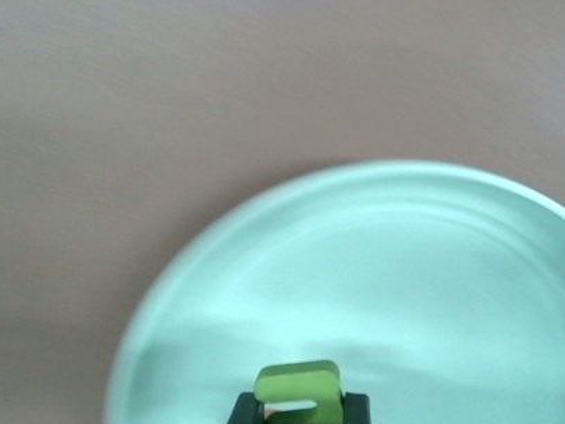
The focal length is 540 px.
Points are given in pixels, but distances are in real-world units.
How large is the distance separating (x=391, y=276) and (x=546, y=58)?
9.5 centimetres

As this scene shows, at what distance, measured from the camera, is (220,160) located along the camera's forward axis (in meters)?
0.192

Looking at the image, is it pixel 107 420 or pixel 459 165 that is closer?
pixel 459 165

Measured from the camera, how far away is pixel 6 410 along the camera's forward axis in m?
0.211

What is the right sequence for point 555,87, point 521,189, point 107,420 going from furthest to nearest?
1. point 107,420
2. point 555,87
3. point 521,189

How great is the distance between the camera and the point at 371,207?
0.182 m

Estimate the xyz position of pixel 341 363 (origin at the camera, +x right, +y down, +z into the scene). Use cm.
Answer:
(2.2, 5.7, 19.8)

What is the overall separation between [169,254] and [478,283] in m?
0.113

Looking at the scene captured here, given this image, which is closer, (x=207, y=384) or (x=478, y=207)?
(x=478, y=207)

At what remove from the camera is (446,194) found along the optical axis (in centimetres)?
17.6

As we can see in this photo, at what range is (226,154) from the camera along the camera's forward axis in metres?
0.192

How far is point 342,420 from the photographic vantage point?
146 mm

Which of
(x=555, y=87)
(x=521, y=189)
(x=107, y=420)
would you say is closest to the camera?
(x=521, y=189)

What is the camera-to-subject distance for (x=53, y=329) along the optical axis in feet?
0.671

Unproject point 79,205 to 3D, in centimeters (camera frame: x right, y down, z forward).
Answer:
(-7.0, -0.2, 19.6)

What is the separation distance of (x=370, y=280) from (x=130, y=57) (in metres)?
0.112

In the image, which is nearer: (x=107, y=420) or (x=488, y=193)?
(x=488, y=193)

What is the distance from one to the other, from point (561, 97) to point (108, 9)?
159 mm

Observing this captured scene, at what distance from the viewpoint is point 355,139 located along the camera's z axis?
0.621 ft

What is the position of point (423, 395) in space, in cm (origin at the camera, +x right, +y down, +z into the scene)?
(5.4, 7.1, 19.9)

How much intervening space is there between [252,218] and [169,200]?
1.47 inches

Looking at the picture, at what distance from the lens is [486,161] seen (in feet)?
0.620

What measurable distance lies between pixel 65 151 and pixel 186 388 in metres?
0.094
